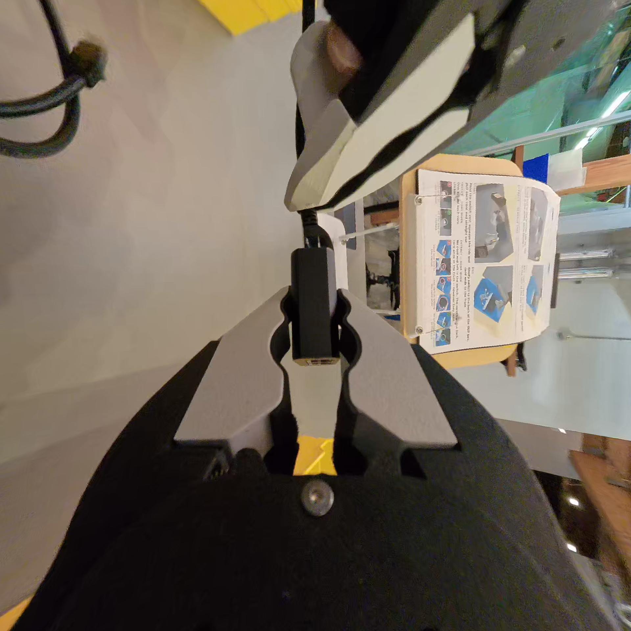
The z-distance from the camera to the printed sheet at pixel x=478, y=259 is 44.1 cm.
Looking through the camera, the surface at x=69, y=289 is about 18.5 cm away.
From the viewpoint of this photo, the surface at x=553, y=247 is 57.5 cm away.
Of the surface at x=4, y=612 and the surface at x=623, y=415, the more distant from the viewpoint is the surface at x=623, y=415.
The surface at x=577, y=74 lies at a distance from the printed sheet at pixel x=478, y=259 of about 569.7 cm.
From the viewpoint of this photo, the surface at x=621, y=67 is 322.2 cm away.
